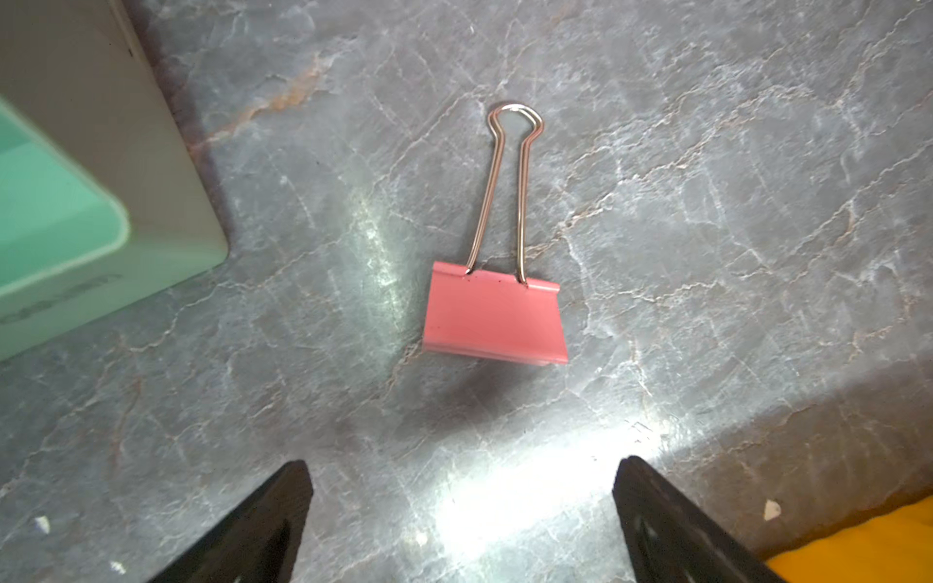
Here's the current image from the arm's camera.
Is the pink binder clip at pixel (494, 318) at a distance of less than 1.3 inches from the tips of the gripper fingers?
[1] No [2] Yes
[1] No
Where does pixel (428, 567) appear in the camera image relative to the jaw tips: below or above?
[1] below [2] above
[1] below
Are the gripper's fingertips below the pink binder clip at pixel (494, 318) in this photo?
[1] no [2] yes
[2] yes
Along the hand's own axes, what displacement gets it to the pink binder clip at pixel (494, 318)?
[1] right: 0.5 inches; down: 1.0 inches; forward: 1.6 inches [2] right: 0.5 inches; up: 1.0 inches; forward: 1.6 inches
[2] right: 0.5 inches; up: 1.0 inches; forward: 1.6 inches
